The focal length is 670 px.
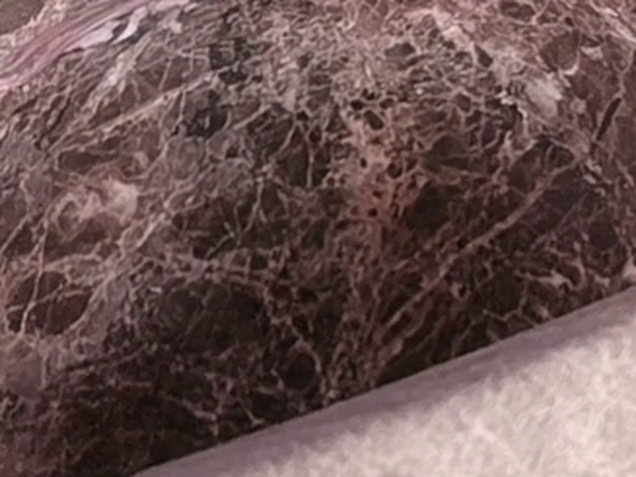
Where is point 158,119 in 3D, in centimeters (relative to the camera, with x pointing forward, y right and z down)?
(15.6, -3.8, -2.8)

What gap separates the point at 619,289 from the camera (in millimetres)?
149

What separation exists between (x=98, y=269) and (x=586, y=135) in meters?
0.125

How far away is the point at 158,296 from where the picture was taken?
0.463ft

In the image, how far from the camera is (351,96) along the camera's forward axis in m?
0.161

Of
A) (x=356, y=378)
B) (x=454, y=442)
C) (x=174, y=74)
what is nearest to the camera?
(x=454, y=442)

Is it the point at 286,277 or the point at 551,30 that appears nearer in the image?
the point at 286,277

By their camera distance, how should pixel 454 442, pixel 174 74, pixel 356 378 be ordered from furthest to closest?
pixel 174 74 > pixel 356 378 > pixel 454 442

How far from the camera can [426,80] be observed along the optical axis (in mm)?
165

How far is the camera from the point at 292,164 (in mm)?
154

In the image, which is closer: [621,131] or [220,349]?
[220,349]

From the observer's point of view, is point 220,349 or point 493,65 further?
point 493,65

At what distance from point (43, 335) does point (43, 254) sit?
0.019 meters

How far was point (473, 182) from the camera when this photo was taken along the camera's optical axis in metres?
0.156

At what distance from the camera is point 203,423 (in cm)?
13.2

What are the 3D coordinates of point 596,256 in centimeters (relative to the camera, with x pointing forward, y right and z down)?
(15.1, 6.7, 0.4)

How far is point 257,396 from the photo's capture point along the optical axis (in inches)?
5.32

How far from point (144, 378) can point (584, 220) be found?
10.8 cm

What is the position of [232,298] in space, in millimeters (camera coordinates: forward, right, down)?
(142, -18, 13)

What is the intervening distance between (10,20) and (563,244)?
15.5cm

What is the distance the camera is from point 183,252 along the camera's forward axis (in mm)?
145

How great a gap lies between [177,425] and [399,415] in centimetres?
8.9

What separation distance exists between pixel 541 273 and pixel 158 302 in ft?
0.284
